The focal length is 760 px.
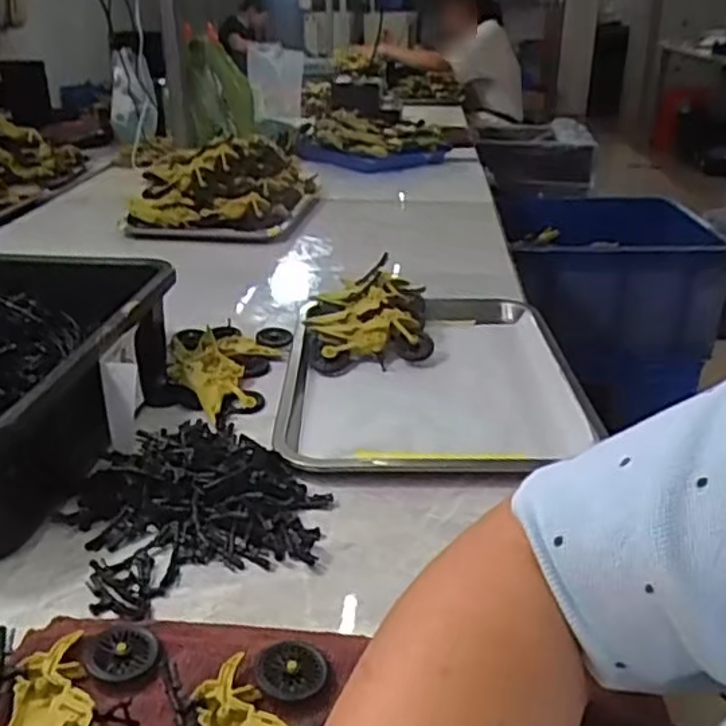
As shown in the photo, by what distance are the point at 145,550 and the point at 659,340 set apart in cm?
124.5

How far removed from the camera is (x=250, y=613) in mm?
449

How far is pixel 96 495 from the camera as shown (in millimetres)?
547

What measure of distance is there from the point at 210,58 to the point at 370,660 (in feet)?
5.130

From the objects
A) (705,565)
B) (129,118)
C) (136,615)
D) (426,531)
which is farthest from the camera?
(129,118)

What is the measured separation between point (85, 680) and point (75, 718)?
0.023 m

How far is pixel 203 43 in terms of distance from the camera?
1591mm

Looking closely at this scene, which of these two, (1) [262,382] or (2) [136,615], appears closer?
(2) [136,615]

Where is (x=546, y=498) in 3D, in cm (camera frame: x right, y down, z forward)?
(7.3, 5.4, 30.4)

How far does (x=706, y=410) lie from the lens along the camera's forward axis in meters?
0.277

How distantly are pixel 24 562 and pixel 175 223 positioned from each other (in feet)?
2.518

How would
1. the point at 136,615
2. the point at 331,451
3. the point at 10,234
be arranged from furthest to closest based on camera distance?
the point at 10,234
the point at 331,451
the point at 136,615

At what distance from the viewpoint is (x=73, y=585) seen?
473mm

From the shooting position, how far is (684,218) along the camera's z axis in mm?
2059

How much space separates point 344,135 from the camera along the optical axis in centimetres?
170.2

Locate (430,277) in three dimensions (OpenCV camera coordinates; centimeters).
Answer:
(9.4, -11.8, 105.7)

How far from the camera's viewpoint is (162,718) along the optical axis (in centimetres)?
37.6

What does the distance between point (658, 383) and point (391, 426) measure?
1030mm

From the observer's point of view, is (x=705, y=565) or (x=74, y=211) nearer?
(x=705, y=565)

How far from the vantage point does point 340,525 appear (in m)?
0.527

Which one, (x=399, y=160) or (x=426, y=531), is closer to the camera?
(x=426, y=531)

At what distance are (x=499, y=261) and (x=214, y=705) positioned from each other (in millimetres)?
855

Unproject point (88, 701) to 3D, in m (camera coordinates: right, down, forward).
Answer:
(-0.136, 0.167, 0.378)
